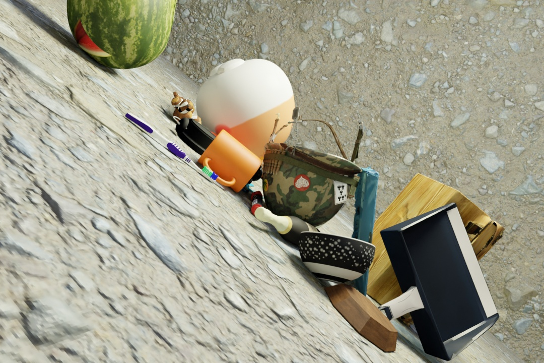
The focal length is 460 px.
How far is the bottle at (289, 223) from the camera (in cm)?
80.4
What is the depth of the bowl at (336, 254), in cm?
73.7
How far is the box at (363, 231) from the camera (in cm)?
89.2
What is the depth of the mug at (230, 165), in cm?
85.4
